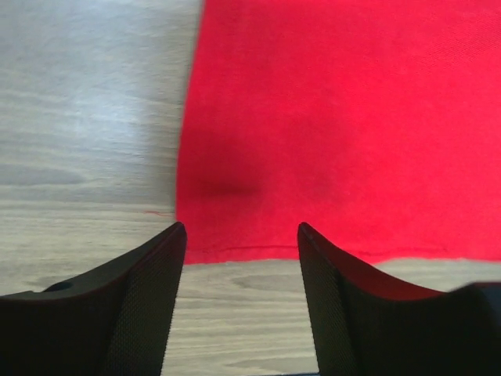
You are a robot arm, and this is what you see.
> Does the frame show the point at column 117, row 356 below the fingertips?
Yes.
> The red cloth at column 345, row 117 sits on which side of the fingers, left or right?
Right.
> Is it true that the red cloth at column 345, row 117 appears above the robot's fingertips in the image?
Yes.
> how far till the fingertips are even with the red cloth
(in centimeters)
5.1 cm.
